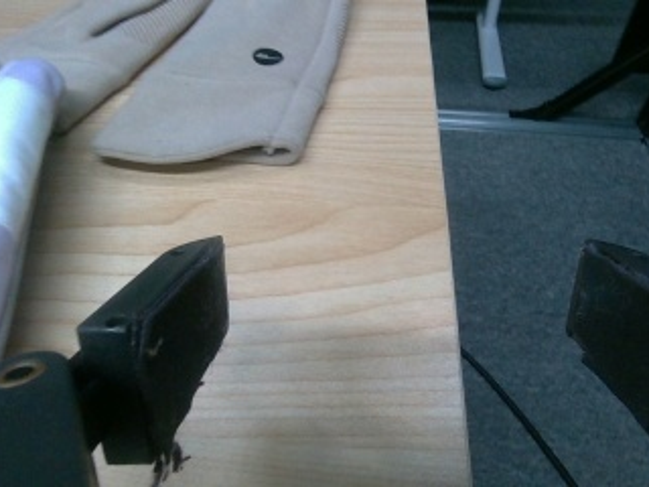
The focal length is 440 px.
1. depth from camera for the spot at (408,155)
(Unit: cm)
19 cm.
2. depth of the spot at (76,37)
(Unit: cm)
26 cm.
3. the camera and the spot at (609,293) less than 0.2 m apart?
Yes.
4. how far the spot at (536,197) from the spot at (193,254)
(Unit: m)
1.07 m.
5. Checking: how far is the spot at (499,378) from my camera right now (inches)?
29 in.
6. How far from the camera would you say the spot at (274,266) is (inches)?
6 in.
